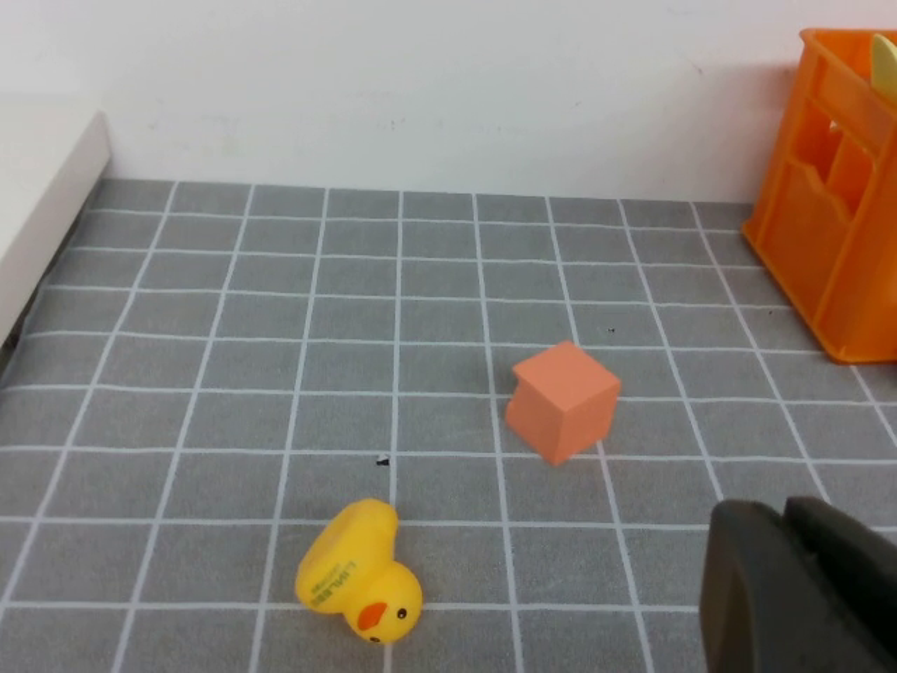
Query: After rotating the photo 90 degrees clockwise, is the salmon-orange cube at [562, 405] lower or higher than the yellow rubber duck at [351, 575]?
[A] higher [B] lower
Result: B
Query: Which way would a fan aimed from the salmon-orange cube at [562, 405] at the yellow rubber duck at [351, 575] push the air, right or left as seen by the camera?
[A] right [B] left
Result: B
